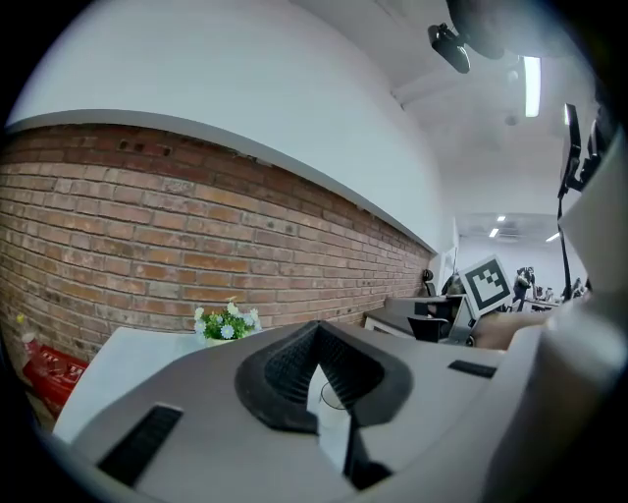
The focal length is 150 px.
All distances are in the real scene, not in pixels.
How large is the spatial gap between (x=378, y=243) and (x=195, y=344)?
1142mm

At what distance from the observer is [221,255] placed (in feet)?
1.54

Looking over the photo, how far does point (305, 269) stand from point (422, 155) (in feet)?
6.09

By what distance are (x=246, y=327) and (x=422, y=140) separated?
2455 mm

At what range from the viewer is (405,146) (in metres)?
1.01

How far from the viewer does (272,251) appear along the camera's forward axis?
1.909 ft

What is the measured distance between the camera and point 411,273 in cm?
151.2

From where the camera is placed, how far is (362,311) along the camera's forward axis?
0.97m

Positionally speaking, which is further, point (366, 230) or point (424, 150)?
point (424, 150)

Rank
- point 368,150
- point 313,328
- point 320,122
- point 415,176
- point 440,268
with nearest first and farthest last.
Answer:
point 313,328, point 320,122, point 368,150, point 415,176, point 440,268

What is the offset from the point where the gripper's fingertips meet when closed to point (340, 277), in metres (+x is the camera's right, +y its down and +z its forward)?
(0.150, 0.104, 0.708)

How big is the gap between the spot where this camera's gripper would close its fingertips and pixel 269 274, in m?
0.51

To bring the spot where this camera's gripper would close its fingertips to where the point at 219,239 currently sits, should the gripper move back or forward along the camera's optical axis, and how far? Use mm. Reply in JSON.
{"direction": "forward", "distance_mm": 354}

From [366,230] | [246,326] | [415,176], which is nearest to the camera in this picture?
[246,326]

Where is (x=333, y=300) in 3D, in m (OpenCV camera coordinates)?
(0.112, 0.281, 0.796)

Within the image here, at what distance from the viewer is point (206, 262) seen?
0.44 metres

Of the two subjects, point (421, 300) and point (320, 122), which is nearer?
point (421, 300)

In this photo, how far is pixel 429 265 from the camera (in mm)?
1971

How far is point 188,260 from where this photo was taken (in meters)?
0.41

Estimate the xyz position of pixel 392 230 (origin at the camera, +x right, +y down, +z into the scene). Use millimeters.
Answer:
(673, -163, 1154)

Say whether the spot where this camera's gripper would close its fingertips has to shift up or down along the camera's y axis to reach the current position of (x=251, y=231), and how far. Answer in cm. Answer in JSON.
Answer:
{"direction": "up", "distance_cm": 12.2}

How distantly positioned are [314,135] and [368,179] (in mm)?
357

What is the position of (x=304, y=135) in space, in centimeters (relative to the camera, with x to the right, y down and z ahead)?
(-3.1, -42.7, 47.0)

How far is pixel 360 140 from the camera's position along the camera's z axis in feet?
2.15

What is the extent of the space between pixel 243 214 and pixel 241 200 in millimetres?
52

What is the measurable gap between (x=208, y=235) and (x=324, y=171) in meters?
0.48

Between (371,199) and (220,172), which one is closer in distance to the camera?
(220,172)
